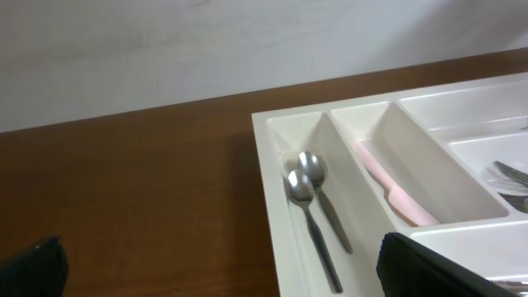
Along the direction of approach, how far does the shiny steel spoon at [301, 190] lie ahead of the tips? Report lengths in m.
0.212
Please estimate the fingertips' distance from the white tray at [399, 125]. Report lengths in m.
0.359
Where does the shiny steel spoon at [301, 190] sit, left or right, with respect to the gripper?
right
